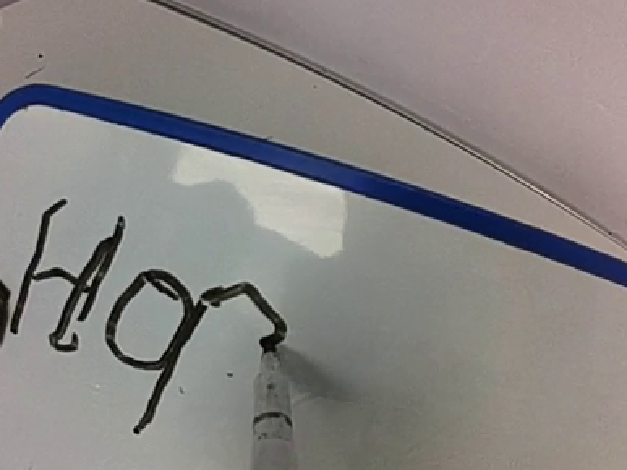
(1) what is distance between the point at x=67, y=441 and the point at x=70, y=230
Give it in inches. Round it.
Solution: Roughly 3in in a straight line.
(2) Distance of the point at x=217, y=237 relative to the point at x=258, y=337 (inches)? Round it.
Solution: Around 1in, point to point.
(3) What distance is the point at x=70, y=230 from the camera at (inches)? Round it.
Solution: The depth is 6in.
